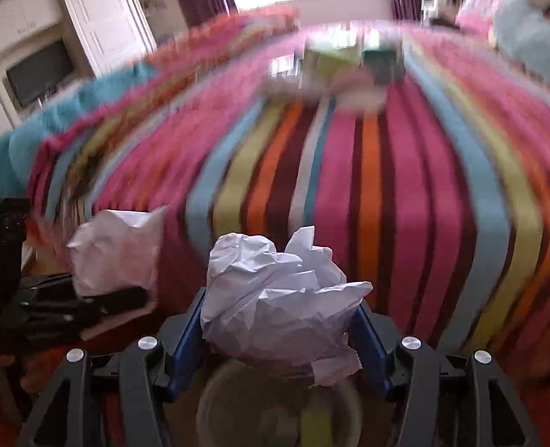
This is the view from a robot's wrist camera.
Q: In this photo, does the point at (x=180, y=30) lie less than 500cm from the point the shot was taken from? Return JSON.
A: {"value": true}
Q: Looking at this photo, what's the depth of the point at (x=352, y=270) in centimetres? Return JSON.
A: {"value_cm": 20.0}
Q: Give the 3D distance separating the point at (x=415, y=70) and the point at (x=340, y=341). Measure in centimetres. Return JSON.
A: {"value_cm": 49.4}
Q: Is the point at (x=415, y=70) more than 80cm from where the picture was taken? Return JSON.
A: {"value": false}
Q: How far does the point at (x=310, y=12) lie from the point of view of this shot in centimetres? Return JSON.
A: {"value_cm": 213.9}
